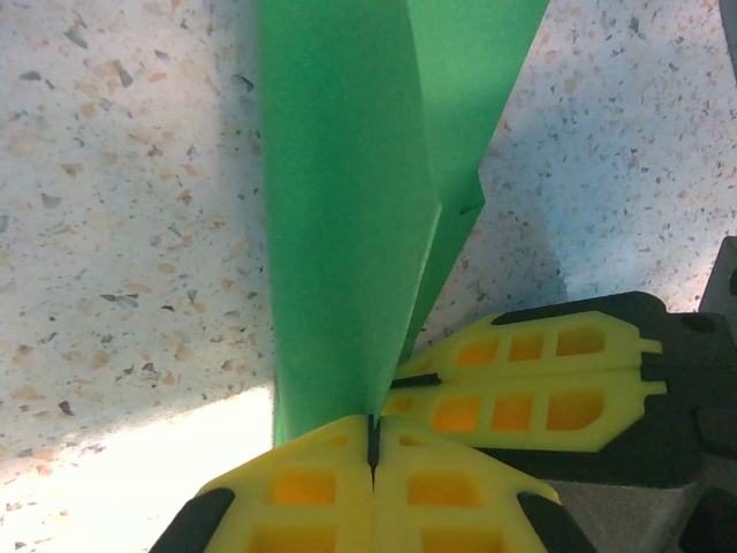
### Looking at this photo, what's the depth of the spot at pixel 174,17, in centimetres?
Around 8.4 cm.

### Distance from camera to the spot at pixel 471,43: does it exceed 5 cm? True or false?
True.

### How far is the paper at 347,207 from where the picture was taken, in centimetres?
Its depth is about 9.1 cm.

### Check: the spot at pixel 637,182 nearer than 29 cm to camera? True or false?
True.

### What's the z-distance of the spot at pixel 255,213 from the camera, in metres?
About 0.099 m.

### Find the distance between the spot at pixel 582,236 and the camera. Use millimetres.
That's 137 mm.

